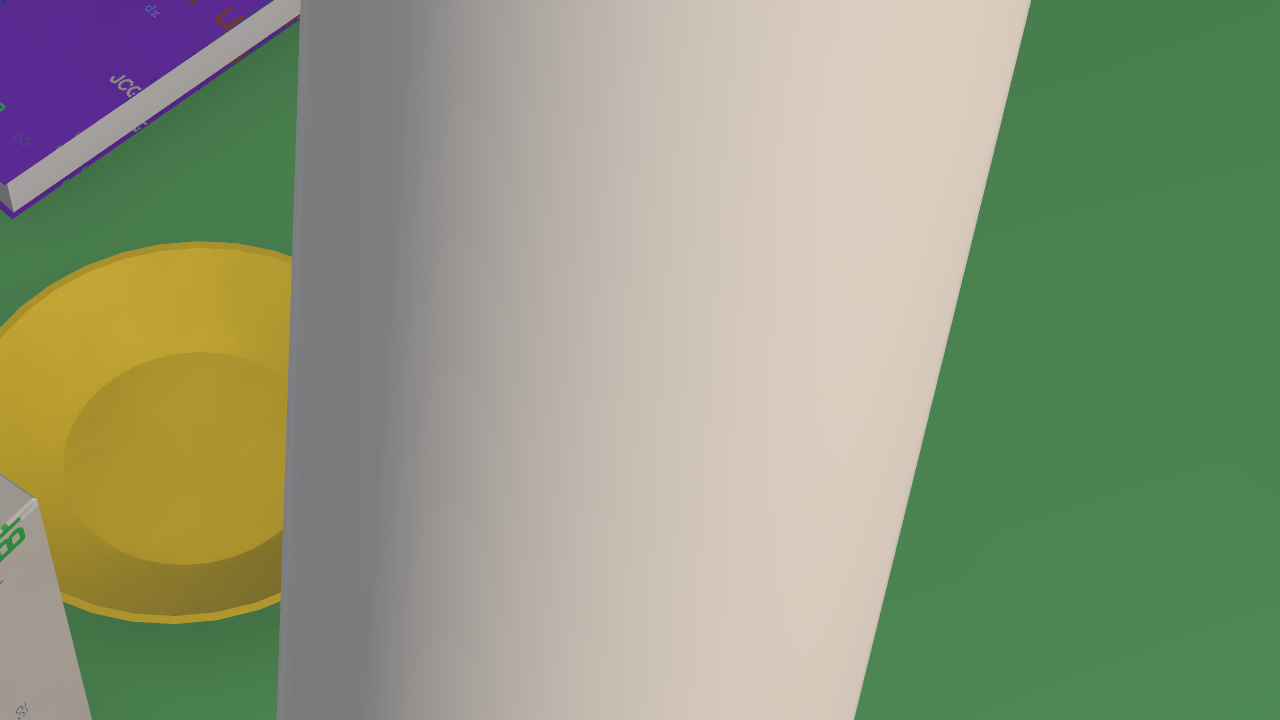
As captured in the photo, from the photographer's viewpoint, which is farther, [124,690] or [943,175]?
[124,690]

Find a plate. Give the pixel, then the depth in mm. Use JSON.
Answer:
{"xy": [155, 428], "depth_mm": 1017}

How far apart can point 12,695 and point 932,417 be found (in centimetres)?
34.4

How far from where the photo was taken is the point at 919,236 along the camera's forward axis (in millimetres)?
333

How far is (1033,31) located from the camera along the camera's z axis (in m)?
1.142

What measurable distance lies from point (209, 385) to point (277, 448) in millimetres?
36

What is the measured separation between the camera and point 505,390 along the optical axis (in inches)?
13.19

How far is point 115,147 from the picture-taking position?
1095 millimetres

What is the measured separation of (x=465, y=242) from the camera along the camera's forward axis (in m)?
0.324

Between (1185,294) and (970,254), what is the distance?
7.9cm

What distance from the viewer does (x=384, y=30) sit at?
0.314 meters

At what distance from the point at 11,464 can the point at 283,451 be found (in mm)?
91

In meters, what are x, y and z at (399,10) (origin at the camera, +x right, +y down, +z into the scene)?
(-0.025, -0.037, 0.310)

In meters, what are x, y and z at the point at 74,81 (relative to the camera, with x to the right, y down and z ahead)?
(-0.208, -0.102, 1.086)

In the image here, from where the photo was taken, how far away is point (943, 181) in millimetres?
330

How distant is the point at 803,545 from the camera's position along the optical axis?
0.359 meters

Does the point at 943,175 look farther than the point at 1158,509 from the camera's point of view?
No

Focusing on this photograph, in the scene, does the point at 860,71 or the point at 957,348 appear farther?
the point at 957,348
